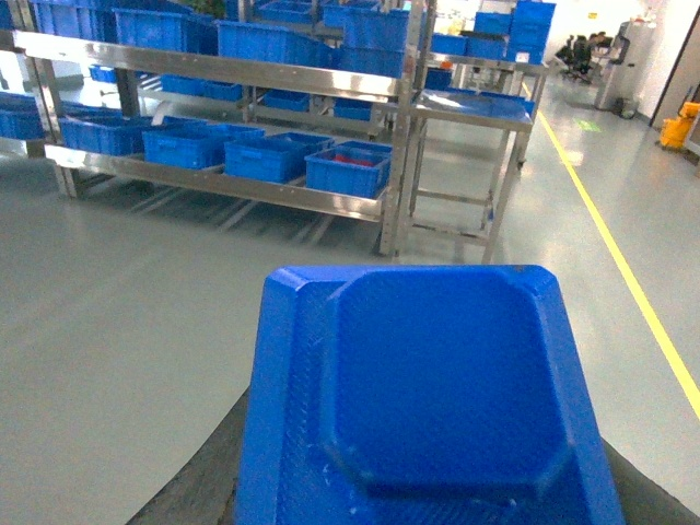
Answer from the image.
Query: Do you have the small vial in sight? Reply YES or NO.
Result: NO
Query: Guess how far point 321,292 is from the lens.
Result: About 6.7 centimetres
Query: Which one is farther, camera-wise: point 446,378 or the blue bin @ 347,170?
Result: The blue bin @ 347,170
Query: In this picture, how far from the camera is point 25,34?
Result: About 212.6 centimetres
